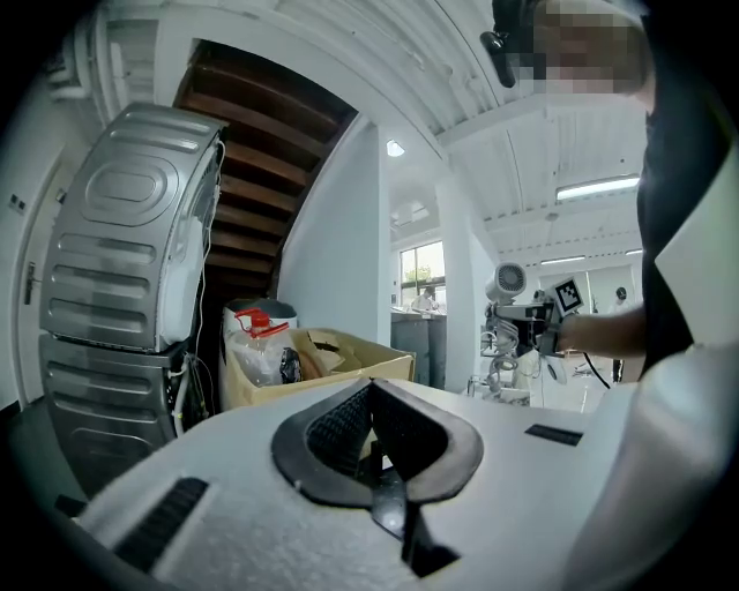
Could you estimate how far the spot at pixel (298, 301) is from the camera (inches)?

61.2

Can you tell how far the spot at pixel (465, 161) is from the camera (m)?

1.522

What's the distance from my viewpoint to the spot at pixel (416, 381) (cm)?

115.6

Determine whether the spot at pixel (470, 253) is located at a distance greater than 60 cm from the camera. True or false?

True

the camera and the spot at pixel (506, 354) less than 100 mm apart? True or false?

False

